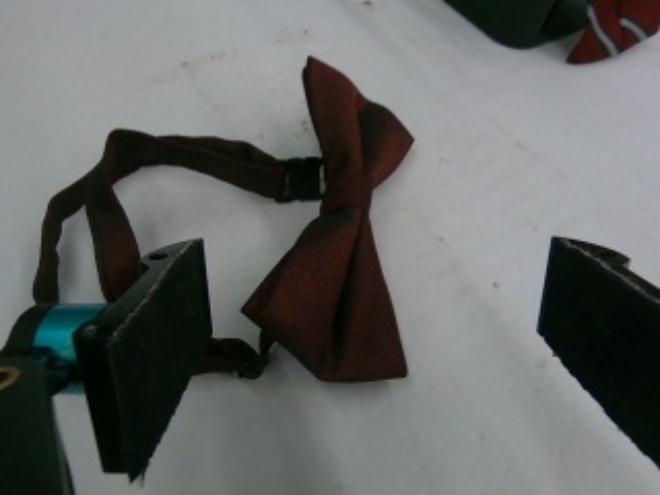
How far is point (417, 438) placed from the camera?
139 mm

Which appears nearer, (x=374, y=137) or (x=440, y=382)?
(x=440, y=382)

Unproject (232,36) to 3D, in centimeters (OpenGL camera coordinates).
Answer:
(-5.3, 11.5, -24.1)

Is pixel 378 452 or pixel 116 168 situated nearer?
pixel 378 452

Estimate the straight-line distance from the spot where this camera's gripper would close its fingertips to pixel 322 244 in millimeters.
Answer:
28

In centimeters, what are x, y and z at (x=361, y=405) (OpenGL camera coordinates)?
(1.0, -5.0, -14.3)

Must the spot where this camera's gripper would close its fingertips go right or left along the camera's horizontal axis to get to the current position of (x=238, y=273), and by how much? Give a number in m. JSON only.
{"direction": "left", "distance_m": 0.042}

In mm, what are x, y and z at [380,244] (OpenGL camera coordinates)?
(20, 1, -177)

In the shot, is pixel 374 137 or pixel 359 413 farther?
pixel 374 137

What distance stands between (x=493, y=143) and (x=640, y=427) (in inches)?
6.36

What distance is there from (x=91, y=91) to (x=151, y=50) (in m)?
0.04

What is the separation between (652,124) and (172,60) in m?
0.25

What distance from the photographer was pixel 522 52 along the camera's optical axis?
0.26m

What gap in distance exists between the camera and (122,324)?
0.06 meters

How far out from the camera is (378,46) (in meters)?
0.25

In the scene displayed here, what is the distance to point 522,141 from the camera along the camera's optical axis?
0.22 meters

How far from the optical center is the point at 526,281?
17.3 cm

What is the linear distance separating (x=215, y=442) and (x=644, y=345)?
0.372ft

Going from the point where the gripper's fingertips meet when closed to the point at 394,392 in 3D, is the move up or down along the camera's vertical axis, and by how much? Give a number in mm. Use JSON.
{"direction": "down", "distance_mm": 41}

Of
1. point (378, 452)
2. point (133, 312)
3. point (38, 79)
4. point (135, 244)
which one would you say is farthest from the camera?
point (38, 79)

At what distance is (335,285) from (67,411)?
0.280 feet

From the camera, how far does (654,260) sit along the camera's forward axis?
0.18 meters

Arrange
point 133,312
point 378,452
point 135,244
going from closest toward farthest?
point 133,312, point 378,452, point 135,244

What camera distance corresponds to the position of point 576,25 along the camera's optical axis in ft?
0.86

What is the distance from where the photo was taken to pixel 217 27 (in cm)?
24.5

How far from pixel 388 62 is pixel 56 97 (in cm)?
16.5

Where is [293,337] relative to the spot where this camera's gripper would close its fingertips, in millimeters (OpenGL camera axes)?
(-19, -19, -14)
